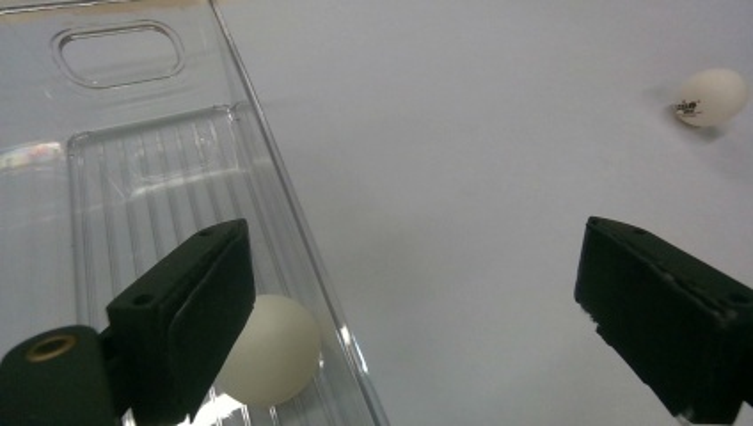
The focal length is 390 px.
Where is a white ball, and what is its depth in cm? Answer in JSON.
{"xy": [713, 102], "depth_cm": 25.9}
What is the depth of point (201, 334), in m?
0.067
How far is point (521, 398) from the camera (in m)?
0.168
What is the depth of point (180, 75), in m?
0.249
